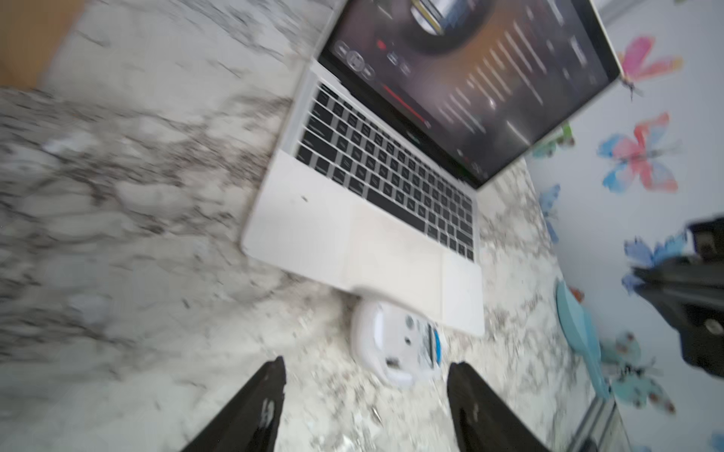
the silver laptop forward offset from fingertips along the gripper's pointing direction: 0.259 meters
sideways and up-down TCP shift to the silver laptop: right: 0.079 meters, then up: 0.095 meters
